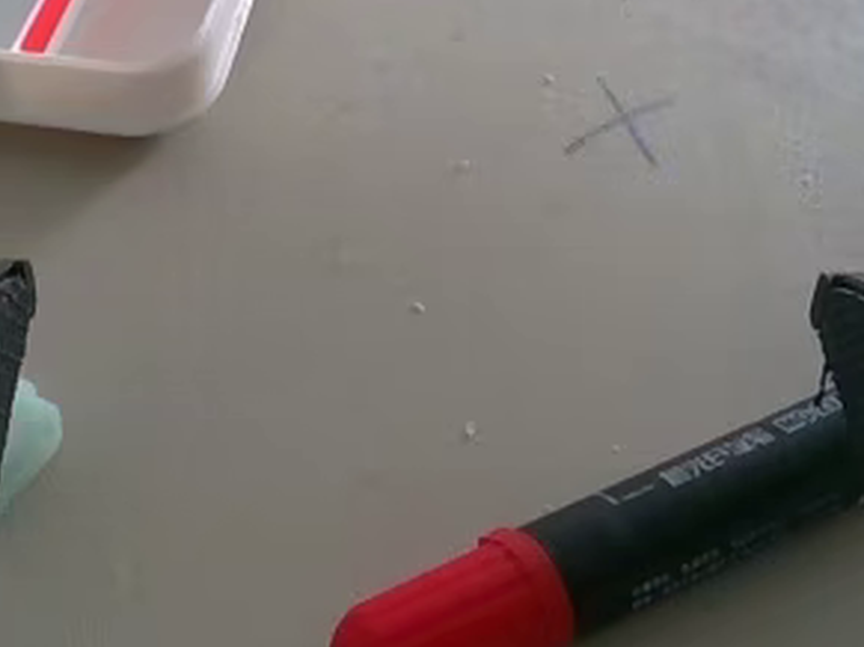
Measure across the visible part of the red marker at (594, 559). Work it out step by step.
True span ≈ 1.7 cm
Endpoints: (571, 507), (623, 620)
Span in pixels = sqrt((623 - 571)^2 + (620 - 507)^2) = 124 px
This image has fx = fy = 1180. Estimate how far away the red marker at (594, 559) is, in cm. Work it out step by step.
Distance from the camera = focal length * true span / span in pixels = 1180 * 1.7 / 124 = 16.2 cm
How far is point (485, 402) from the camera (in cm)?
19.5
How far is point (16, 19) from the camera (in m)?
0.259
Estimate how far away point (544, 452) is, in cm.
18.9
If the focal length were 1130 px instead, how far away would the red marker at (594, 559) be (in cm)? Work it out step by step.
Distance from the camera = focal length * true span / span in pixels = 1130 * 1.7 / 124 = 15.5 cm
